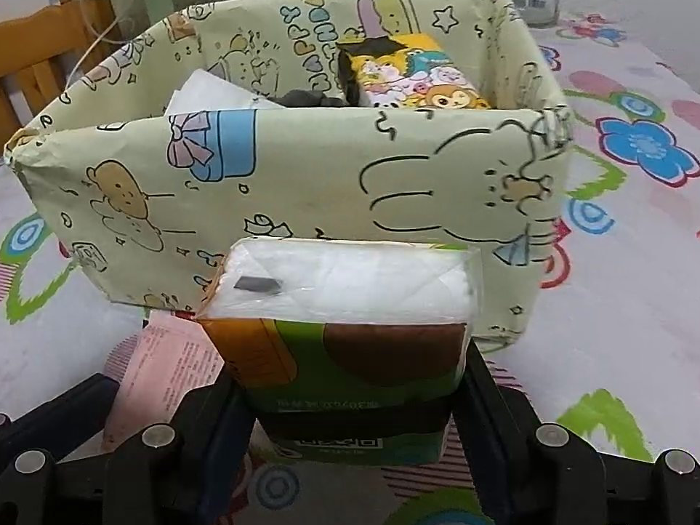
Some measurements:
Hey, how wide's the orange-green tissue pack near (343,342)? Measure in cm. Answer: Approx. 4.9 cm.
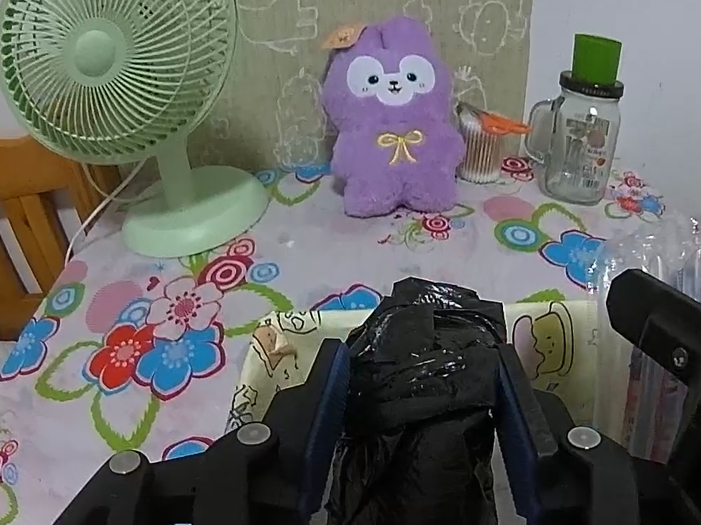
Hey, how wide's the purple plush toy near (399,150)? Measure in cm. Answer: Approx. 11.8 cm.
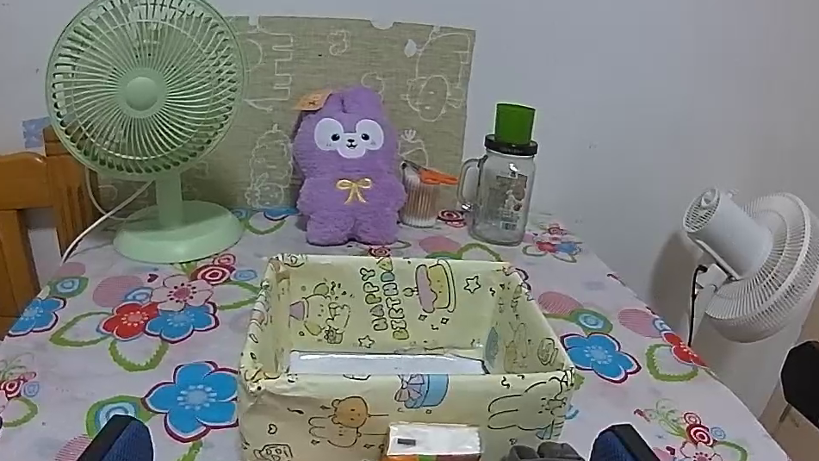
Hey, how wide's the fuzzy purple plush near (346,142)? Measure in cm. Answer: Approx. 12.6 cm.
